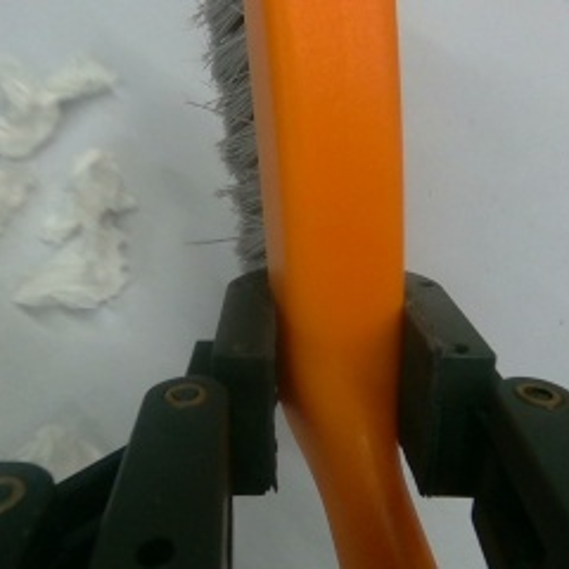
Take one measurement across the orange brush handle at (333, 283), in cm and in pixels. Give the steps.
Actual size: about 2.2 cm
Opposite edges: (273, 287), (401, 279)
Size in pixels = sqrt((401 - 273)^2 + (287 - 279)^2) = 128 px
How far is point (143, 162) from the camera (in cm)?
20.1
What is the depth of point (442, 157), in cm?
20.9
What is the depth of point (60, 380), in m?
0.18
